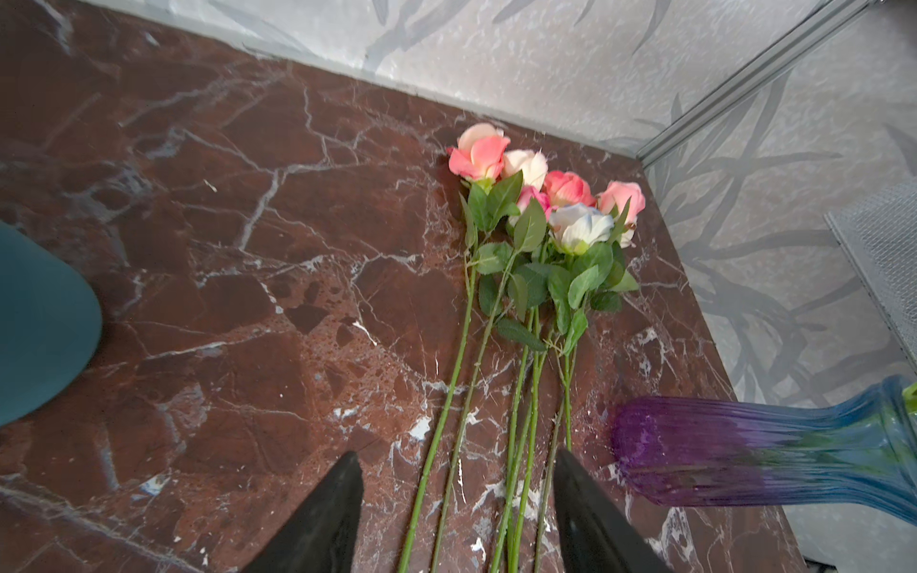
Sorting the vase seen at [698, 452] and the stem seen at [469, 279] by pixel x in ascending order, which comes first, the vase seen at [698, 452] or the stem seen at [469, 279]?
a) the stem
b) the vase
a) the stem
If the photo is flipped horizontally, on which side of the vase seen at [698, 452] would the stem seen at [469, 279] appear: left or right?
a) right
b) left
a) right
